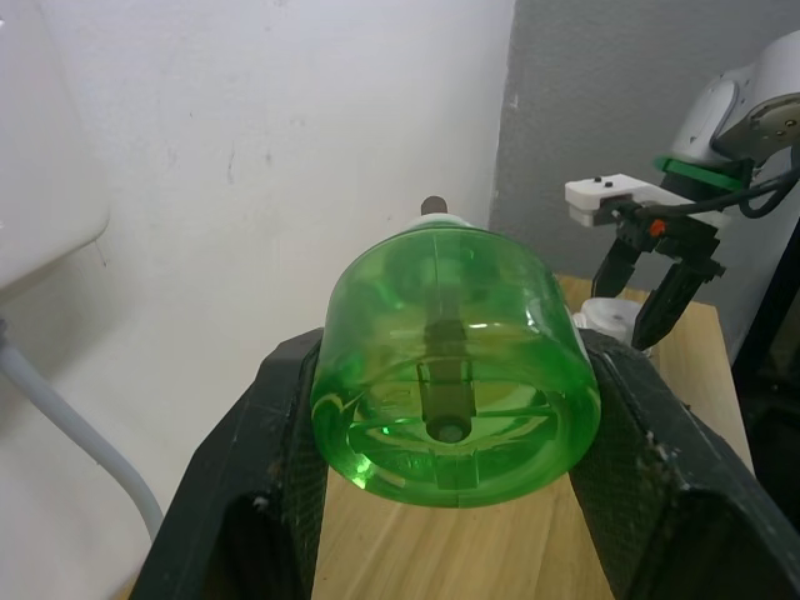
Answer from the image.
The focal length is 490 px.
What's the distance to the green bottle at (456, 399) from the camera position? Maybe 7.0 cm.
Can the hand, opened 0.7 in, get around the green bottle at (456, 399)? nope
